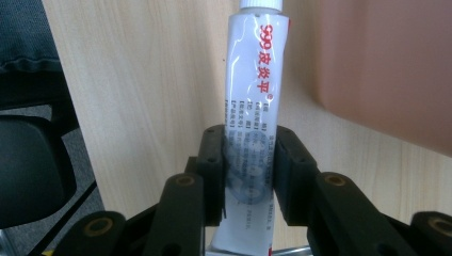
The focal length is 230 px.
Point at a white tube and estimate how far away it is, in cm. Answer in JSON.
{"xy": [259, 24], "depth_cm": 6.5}
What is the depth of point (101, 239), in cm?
5.2
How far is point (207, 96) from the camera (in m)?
0.186
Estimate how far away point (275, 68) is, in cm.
6.9
